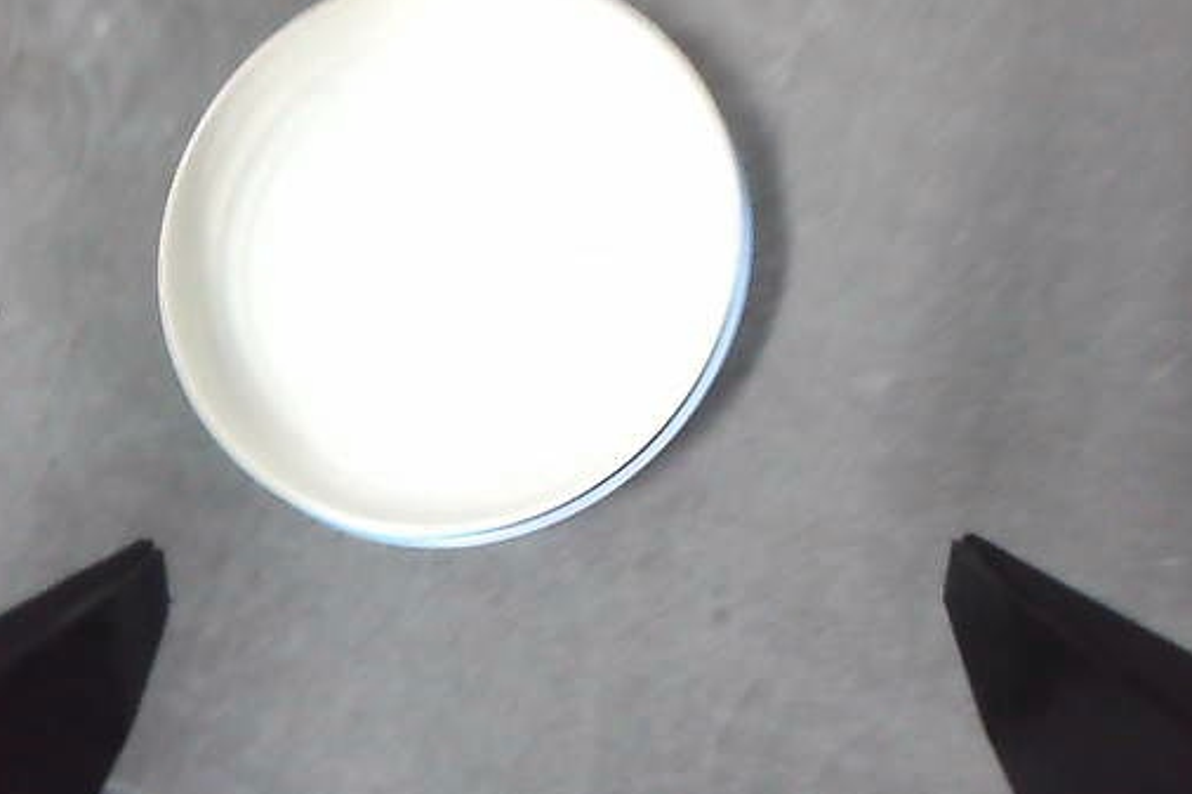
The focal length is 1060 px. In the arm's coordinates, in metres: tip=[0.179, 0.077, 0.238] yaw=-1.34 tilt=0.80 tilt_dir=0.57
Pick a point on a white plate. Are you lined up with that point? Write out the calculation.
White plate: at (448, 248)
Spot straight below the gripper: (790, 673)
Error right in the picture: about -0.111 m
Error up in the picture: about 0.149 m
Picture right, in the arm's axes = (cos(yaw), sin(yaw)) = (cos(-1.34), sin(-1.34)) = (0.229, -0.973)
Picture up, in the arm's axes = (-sin(yaw), cos(yaw)) = (0.973, 0.229)
Move = error right * picture right + error up * picture up = -0.111 * (0.229, -0.973) + 0.149 * (0.973, 0.229) = (0.120, 0.142) m
Target = tip + move = (0.179, 0.077) + (0.120, 0.142) = (0.299, 0.219) m
Length of the move = sqrt(0.120^2 + 0.142^2) = 0.186 m
Lined up (within 0.02 m)? 0.186 >= 0.02, so no
